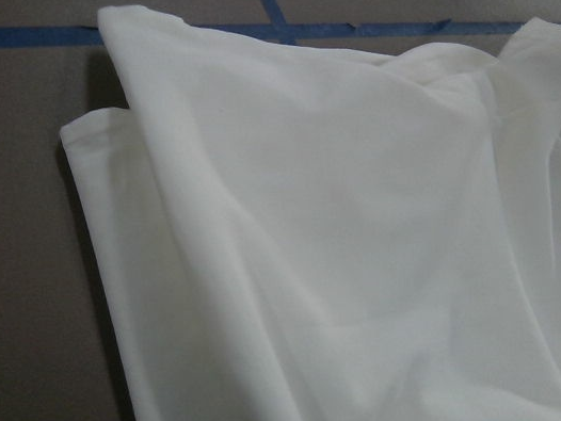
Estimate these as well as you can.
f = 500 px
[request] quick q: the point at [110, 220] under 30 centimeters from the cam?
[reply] Yep.
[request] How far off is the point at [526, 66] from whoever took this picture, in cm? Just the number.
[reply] 30.5
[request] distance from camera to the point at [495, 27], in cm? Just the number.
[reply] 36.4
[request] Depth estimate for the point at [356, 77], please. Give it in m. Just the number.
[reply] 0.251
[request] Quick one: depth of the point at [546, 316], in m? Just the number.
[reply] 0.266
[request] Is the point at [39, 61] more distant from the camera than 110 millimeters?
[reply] Yep.
